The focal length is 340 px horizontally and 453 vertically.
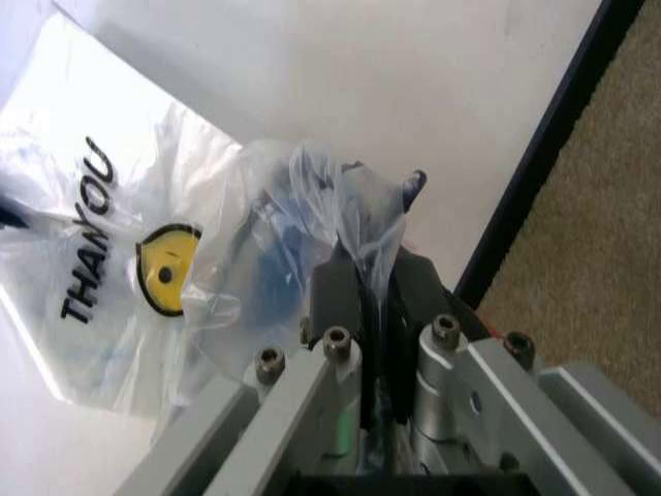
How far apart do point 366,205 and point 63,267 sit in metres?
0.339

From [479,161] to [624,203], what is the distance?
0.514 ft

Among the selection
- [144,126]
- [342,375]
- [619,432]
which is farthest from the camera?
[144,126]

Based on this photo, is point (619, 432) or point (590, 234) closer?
point (619, 432)

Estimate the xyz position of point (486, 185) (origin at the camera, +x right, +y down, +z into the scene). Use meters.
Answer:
(0.210, -0.063, 0.434)

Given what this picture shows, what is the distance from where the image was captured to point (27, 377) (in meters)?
0.364

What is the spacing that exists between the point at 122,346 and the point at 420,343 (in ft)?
1.223

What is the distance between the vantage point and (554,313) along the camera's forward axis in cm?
41.0

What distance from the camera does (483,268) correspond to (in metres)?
0.477

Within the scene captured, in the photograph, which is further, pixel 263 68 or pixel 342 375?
pixel 263 68

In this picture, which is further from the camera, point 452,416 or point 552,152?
point 552,152

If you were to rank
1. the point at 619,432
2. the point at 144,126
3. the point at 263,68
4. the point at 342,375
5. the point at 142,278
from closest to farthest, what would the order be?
the point at 619,432 → the point at 342,375 → the point at 144,126 → the point at 263,68 → the point at 142,278

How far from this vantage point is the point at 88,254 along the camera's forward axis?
33.4 centimetres

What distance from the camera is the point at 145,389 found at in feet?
1.247

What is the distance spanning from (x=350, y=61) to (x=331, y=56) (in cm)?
2.1

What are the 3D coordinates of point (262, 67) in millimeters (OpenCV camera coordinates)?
(-60, -130, 318)

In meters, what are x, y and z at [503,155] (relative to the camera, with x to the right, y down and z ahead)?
(0.227, -0.090, 0.424)

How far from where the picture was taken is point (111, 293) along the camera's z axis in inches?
13.74

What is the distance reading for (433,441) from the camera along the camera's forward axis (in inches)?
3.71

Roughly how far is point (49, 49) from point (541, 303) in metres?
0.533

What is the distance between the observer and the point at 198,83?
313 millimetres

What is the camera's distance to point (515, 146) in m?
0.424

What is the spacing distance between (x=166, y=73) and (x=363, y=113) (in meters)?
0.193
